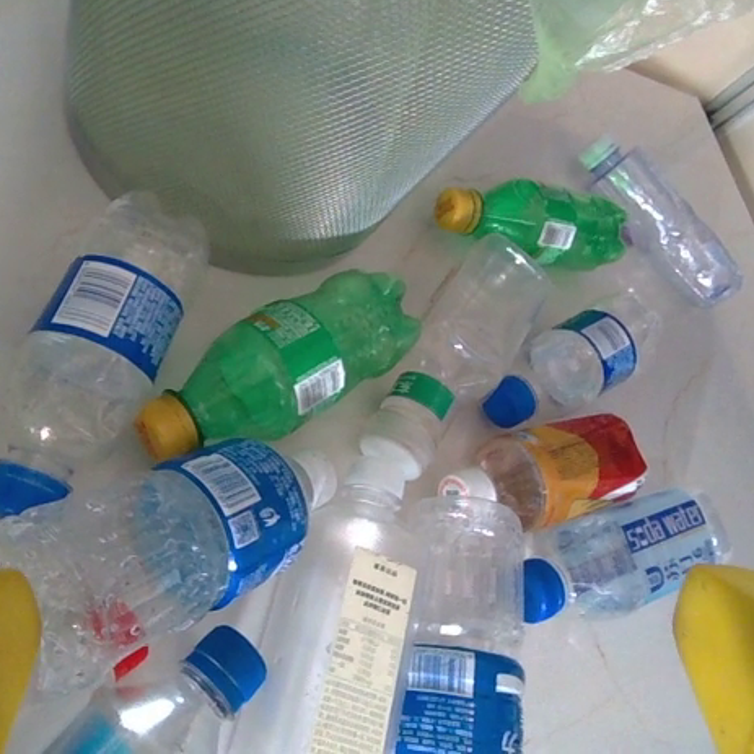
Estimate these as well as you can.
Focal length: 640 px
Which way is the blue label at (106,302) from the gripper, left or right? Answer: left
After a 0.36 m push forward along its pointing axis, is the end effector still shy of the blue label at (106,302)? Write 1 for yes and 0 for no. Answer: 0
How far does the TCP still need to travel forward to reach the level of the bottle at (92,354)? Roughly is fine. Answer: 17 cm
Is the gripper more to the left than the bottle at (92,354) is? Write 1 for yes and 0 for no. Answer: 0
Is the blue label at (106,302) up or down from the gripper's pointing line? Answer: down
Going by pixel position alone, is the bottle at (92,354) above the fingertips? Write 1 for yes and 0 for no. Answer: 1
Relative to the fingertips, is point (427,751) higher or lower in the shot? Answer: lower
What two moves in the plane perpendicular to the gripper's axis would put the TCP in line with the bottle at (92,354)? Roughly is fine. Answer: left by 11 cm / down by 4 cm
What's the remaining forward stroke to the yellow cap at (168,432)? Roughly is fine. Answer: 17 cm
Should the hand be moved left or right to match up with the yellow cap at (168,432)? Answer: left
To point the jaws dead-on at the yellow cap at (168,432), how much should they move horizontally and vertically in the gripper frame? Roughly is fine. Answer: left by 8 cm / down by 8 cm
